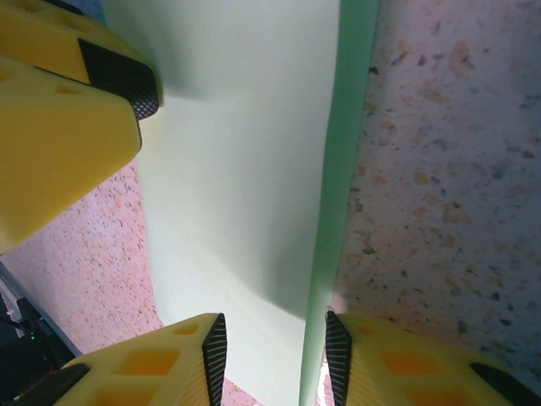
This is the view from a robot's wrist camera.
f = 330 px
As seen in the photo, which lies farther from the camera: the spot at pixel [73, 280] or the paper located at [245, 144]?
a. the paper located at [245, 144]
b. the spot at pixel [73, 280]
b. the spot at pixel [73, 280]
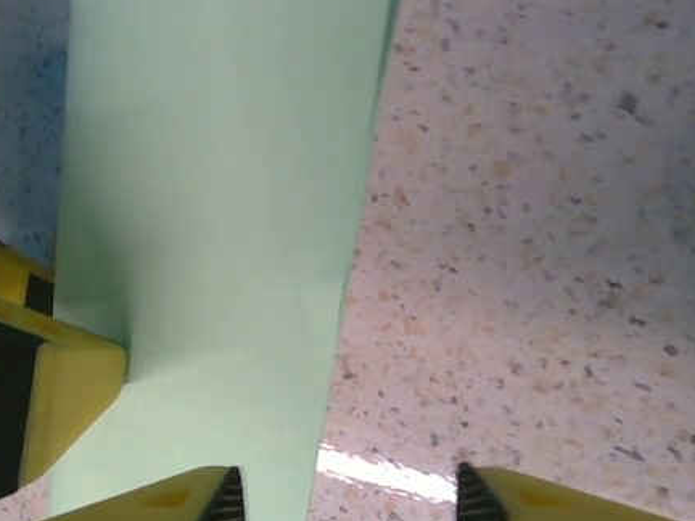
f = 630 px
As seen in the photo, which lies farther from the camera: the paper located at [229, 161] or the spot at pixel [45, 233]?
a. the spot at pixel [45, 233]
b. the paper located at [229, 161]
a. the spot at pixel [45, 233]
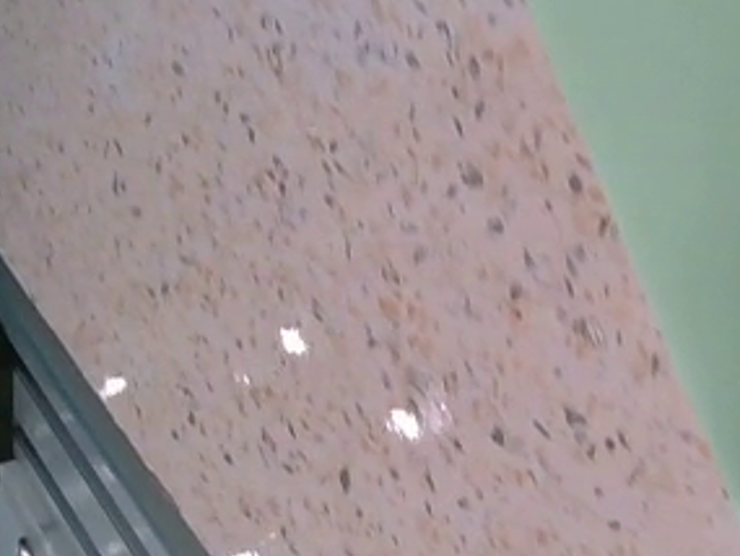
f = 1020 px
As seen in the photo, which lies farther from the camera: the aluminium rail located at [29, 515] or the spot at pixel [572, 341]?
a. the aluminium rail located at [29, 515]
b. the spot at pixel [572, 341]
a. the aluminium rail located at [29, 515]
